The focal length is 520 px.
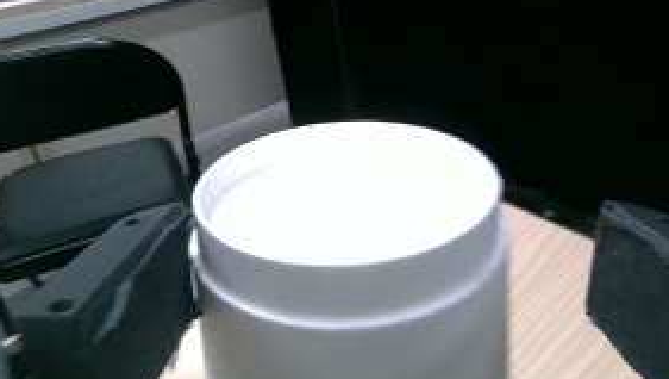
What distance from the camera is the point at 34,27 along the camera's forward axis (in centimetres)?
124.8

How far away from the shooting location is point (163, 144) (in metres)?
1.240

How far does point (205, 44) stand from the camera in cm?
158.3

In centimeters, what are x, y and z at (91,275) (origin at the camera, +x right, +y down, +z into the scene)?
(-3.5, 1.2, 7.3)

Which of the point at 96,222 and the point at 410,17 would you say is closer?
the point at 96,222

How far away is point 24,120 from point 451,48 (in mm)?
831

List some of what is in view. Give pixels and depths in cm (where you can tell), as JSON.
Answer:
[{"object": "top cup", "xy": [348, 270]}, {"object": "black folding chair", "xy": [60, 177], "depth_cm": 113.5}]

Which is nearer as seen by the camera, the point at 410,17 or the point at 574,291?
the point at 574,291

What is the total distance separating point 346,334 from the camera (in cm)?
9.7

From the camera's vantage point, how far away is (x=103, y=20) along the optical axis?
1.370 meters

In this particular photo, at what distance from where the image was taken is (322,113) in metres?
1.549

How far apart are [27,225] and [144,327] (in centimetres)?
107.4

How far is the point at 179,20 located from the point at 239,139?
0.407 m

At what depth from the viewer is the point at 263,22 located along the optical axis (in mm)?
1687

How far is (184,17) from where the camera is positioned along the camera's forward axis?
1511 millimetres

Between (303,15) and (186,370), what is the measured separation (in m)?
1.185

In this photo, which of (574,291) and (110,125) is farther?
(110,125)

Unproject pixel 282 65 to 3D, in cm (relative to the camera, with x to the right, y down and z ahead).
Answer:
(-14.8, -35.0, 147.0)
